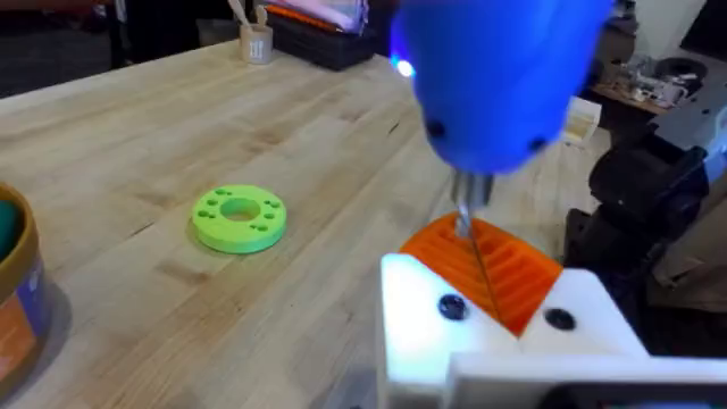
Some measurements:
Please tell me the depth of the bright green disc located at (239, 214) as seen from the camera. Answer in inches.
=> The camera is 16.9 inches from the bright green disc located at (239, 214).
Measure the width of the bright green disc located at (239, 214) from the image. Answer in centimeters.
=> I'd estimate 8.7 centimeters.
